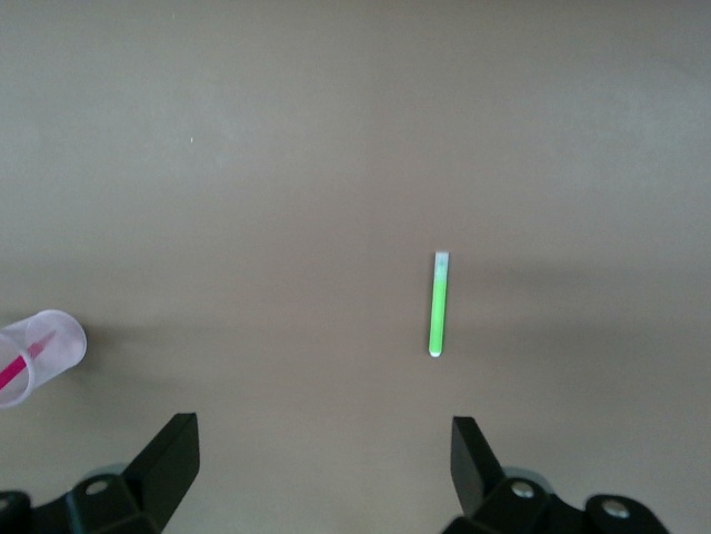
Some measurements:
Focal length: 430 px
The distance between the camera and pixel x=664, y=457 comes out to 56.8 cm.
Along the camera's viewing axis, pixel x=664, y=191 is 50.2 cm out.
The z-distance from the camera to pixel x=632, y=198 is 50.6 cm.
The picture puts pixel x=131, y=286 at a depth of 55.4 cm.
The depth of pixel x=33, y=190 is 53.6 cm.
